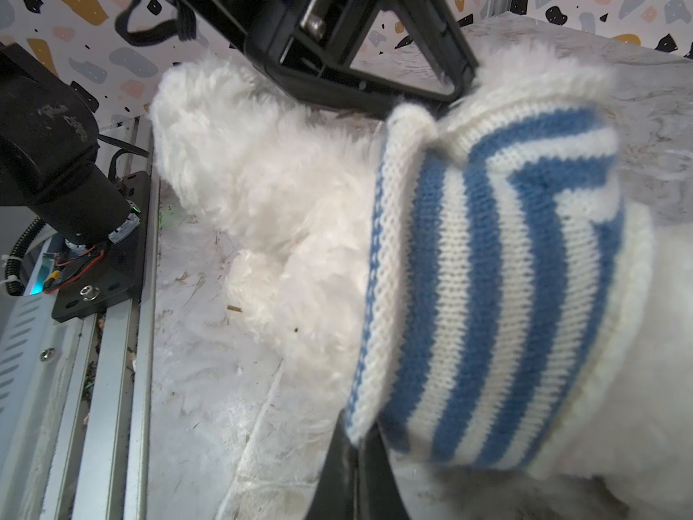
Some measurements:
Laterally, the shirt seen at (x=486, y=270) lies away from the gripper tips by 0.032 m to the right.
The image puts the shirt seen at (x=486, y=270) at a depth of 0.070 m.
